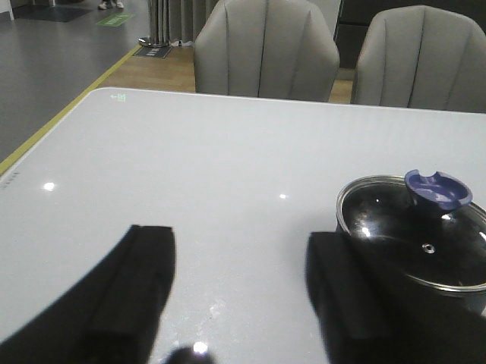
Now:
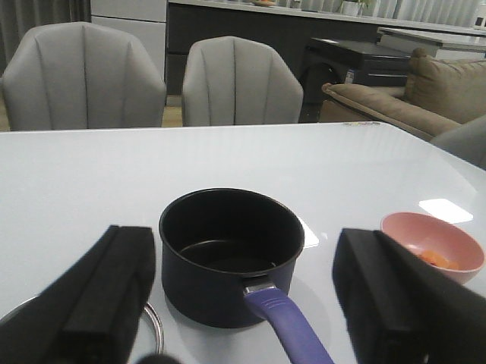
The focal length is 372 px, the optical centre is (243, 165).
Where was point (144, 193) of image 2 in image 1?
[311, 169]
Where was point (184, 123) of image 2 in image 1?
[352, 99]
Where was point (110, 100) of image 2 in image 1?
[282, 70]
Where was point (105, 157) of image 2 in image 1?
[276, 127]
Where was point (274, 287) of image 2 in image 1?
hidden
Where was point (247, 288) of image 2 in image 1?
hidden
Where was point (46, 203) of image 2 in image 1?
[224, 164]
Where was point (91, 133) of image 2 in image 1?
[265, 102]
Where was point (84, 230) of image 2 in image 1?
[254, 196]
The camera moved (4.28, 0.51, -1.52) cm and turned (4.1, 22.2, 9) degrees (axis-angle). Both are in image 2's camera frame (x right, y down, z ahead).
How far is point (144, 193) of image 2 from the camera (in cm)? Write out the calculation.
Match in image 1: (311, 169)
Lens distortion: small
With the camera's turn undone = (311, 169) rotated by (-4.1, -22.2, -9) degrees = (167, 197)
Shift in x = 167 - 144 = 23 px
Pixels from centre = 167 - 243 = -76 px
Depth = (focal length × move right - pixels from centre × move ahead) / shift = (372 × 4.28 - (-76) × (-1.52)) / 23 = (1592.16 - 115.52) / 23 = 1476.64 / 23 = 64.2 cm
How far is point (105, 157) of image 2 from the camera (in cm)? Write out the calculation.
Match in image 1: (276, 127)
Lens distortion: small
With the camera's turn undone = (276, 127) rotated by (-4.1, -22.2, -9) degrees = (124, 160)
Shift in x = 124 - 105 = 19 px
Pixels from centre = 124 - 243 = -119 px
Depth = (focal length × move right - pixels from centre × move ahead) / shift = (372 × 4.28 - (-119) × (-1.52)) / 19 = (1592.16 - 180.88) / 19 = 1411.28 / 19 = 74.3 cm
